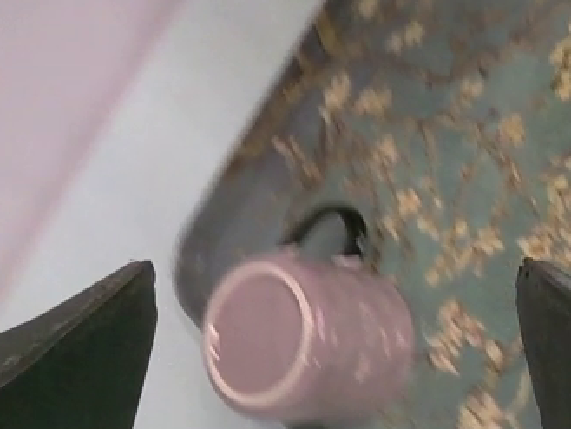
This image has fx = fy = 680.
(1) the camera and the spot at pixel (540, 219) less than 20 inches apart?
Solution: yes
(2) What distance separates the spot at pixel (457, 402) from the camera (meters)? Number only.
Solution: 0.360
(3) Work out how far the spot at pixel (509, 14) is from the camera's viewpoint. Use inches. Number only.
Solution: 15.5
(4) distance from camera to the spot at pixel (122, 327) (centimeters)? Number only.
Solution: 13.2
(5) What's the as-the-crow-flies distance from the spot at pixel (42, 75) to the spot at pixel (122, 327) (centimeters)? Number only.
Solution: 49.4
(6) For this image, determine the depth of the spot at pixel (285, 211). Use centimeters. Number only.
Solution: 46.7
